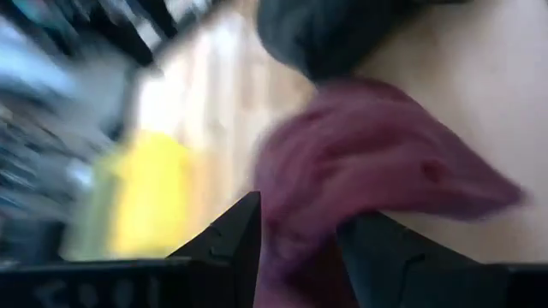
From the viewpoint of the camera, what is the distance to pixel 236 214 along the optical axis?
0.08 m

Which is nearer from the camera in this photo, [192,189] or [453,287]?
[453,287]

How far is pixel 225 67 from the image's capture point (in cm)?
45.3

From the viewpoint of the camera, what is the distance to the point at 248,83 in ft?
1.31

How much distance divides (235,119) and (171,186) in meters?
0.14

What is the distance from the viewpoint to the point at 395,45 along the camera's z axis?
0.27 m

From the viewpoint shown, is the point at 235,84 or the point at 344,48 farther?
the point at 235,84

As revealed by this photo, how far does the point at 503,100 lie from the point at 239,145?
0.28 meters

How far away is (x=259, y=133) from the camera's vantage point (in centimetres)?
35.7

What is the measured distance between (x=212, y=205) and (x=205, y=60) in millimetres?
277

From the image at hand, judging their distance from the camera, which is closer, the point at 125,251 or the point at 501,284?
the point at 501,284

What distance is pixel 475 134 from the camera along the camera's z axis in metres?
0.21

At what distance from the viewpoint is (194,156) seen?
431 mm

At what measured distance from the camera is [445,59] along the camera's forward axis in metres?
0.24

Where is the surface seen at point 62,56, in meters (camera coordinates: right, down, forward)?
(-0.211, -0.099, 0.270)

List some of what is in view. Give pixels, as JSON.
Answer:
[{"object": "cloth", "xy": [299, 248]}]

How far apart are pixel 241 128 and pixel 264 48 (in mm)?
118

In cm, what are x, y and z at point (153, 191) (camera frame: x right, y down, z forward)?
(-17.5, 4.9, 39.4)
